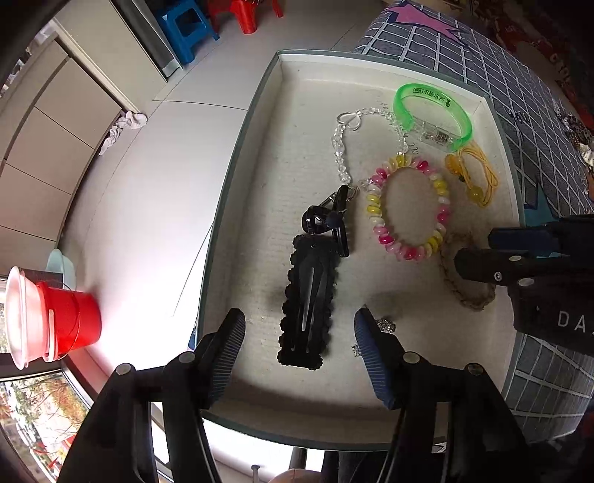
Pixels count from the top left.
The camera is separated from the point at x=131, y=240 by 76.5 centimetres.
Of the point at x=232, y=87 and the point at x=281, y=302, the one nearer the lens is the point at x=281, y=302.
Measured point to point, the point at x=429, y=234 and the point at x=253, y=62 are 126.6 centimetres apart.
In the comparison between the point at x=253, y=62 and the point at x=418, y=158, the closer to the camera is the point at x=418, y=158.
